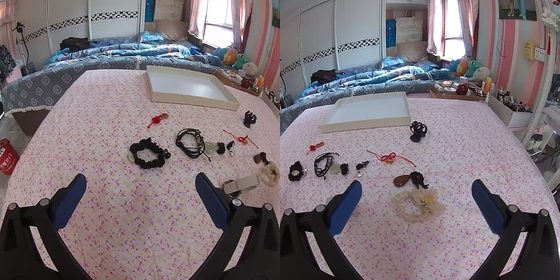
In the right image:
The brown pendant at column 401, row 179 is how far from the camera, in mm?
approx. 264 mm
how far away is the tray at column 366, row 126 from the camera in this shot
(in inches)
approx. 15.7 in
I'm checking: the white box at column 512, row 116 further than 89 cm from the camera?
no
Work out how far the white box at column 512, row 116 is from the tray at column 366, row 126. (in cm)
approx. 69.8 cm
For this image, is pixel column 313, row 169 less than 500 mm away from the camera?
yes
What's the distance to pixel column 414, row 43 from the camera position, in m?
approx. 2.144 m
